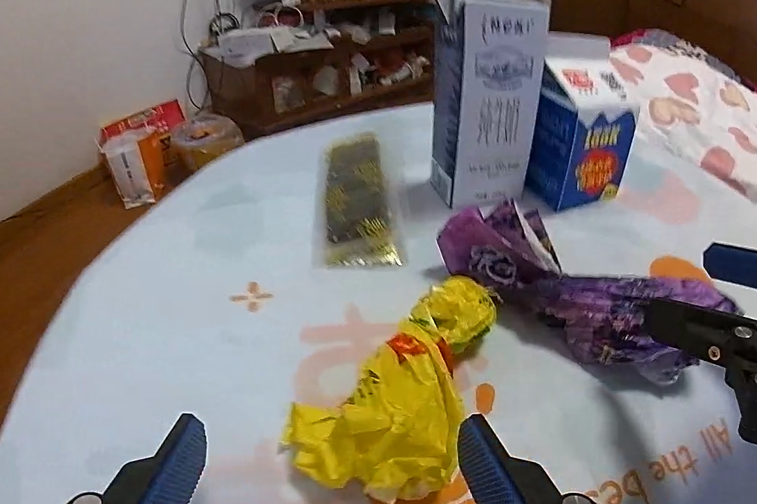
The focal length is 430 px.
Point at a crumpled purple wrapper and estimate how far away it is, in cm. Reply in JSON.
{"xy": [572, 295], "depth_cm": 15.6}
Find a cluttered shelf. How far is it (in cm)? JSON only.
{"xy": [323, 53], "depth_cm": 147.4}
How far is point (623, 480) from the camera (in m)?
0.12
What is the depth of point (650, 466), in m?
0.13
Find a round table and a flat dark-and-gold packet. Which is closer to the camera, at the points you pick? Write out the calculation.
Round table: at (220, 384), depth ≈ 17.0 cm
Flat dark-and-gold packet: at (359, 199), depth ≈ 23.5 cm
Compare the depths: 17.0 < 23.5
Closer to the camera: round table
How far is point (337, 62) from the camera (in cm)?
154.2
